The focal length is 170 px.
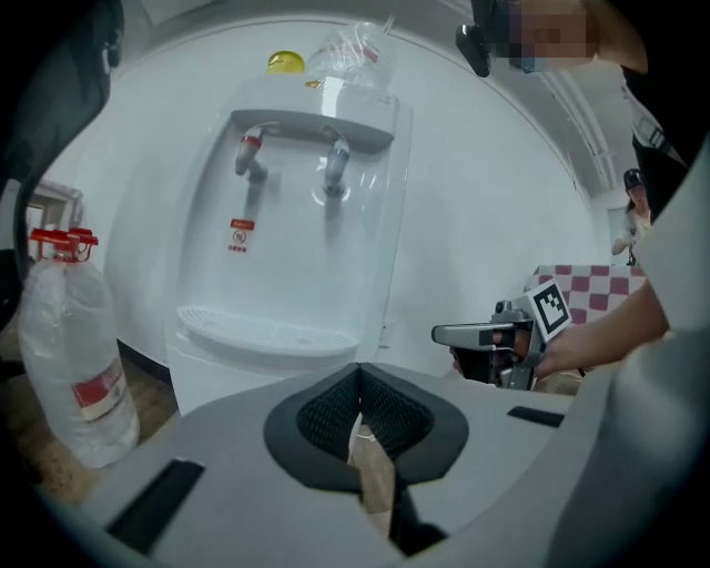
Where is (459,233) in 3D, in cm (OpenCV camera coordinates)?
(38.0, -18.4, 54.6)

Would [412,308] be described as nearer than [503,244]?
Yes

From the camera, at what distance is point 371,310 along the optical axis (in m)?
0.203

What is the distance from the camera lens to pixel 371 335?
204 millimetres

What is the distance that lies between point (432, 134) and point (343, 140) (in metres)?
0.628

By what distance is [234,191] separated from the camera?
181 millimetres

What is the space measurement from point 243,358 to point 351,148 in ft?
1.006

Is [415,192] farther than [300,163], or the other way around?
[415,192]

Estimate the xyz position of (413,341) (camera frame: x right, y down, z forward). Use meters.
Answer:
(0.193, 0.196, 0.535)

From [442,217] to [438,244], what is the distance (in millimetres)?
99

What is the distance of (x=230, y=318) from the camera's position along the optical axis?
18.3 centimetres

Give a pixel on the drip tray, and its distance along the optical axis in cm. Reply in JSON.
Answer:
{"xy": [261, 330], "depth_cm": 17.9}

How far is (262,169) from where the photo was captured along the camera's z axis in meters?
0.181

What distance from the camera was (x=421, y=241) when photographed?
1.701ft

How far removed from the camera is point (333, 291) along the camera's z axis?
218mm

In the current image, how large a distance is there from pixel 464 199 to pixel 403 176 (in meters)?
0.527

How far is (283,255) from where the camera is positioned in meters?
0.204
